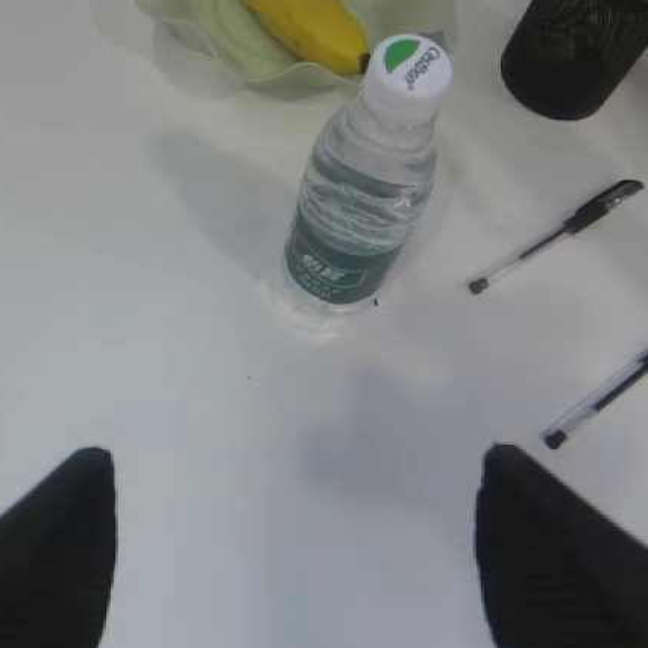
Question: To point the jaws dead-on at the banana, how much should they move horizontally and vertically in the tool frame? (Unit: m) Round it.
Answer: You'd go 0.00 metres to the left and 0.08 metres up.

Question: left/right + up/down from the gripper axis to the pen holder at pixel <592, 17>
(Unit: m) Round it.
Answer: The in-plane displacement from the gripper axis to the pen holder at pixel <592, 17> amounts to 0.18 metres to the right and 0.07 metres up.

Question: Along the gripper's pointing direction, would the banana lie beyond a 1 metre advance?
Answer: No.

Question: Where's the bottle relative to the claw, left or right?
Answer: Right, as far as I can tell.

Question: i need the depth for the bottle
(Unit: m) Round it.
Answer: Somewhere near 0.32 metres.

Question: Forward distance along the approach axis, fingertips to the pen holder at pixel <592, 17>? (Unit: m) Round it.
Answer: 0.38 metres more.

